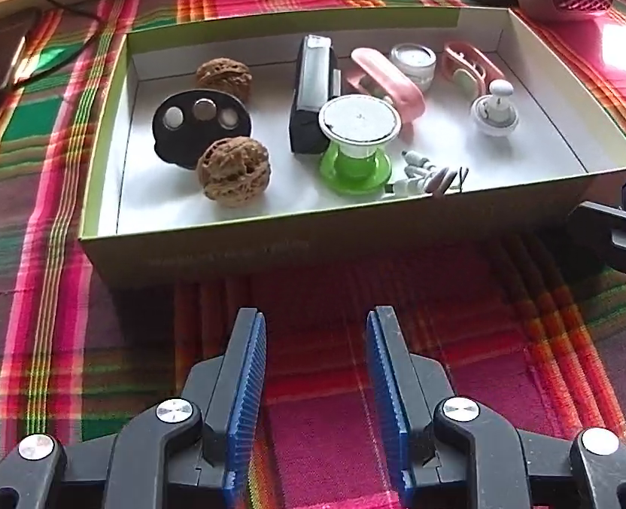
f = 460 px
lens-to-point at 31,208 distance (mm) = 198
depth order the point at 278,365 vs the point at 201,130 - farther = point at 201,130
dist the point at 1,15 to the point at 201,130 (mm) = 311
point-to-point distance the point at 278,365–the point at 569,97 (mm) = 204
